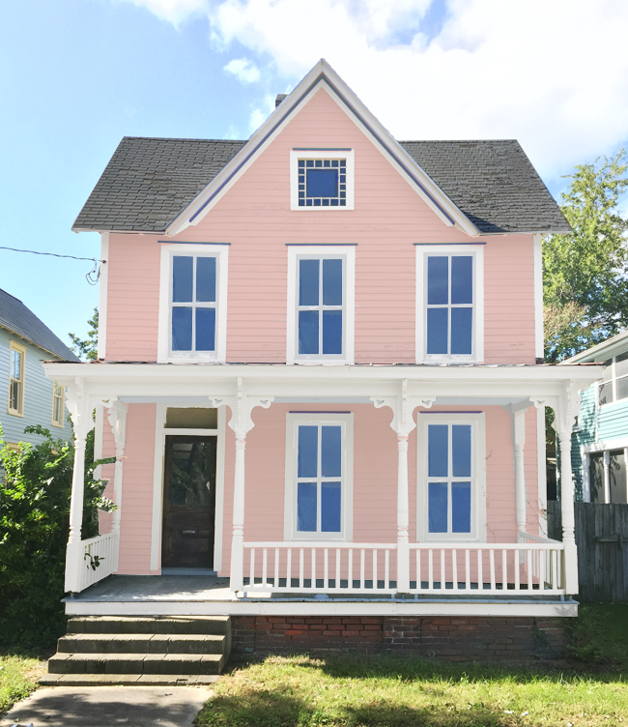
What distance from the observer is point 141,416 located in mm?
11430

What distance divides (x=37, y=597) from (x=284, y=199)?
7248mm

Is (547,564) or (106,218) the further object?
(106,218)

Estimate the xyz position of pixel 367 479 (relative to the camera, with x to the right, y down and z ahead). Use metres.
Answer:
(0.88, 1.89, 11.18)

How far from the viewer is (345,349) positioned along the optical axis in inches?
450

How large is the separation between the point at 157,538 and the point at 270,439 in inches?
96.2

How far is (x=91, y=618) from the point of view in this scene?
8867 millimetres

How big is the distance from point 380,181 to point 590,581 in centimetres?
798

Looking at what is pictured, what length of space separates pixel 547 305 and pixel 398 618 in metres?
22.1

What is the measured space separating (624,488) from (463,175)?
31.4 feet

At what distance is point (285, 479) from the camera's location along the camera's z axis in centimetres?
1116

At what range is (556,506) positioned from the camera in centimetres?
1345

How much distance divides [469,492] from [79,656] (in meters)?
6.31

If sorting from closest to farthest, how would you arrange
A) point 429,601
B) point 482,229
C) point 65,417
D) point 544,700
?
1. point 544,700
2. point 429,601
3. point 482,229
4. point 65,417

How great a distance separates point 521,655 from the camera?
9.18 m

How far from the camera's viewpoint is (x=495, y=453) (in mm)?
11281

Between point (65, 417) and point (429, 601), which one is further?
point (65, 417)

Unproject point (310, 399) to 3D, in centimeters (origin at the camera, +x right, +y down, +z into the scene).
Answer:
(-5, 57, 1082)

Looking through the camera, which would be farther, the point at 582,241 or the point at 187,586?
the point at 582,241

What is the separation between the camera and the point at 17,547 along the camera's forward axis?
9.33 m

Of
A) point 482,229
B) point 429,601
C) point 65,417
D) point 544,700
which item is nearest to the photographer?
point 544,700

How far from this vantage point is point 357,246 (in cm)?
1162

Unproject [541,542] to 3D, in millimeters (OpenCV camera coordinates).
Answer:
(3283, 2586, 9844)
